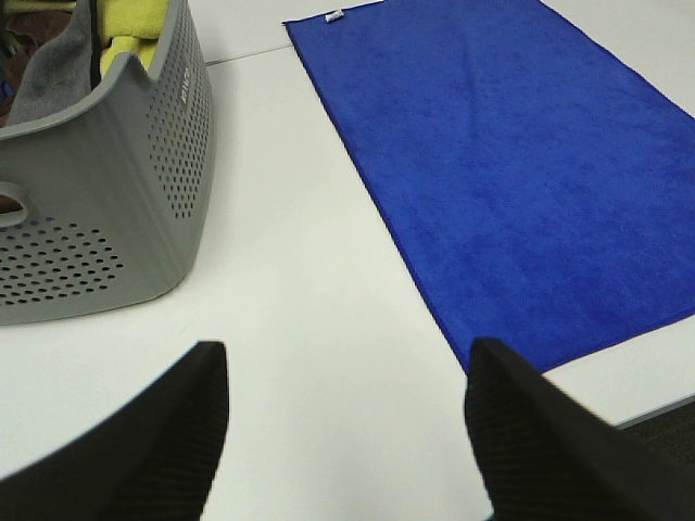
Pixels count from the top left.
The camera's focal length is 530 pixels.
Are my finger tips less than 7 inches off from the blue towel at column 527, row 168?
No

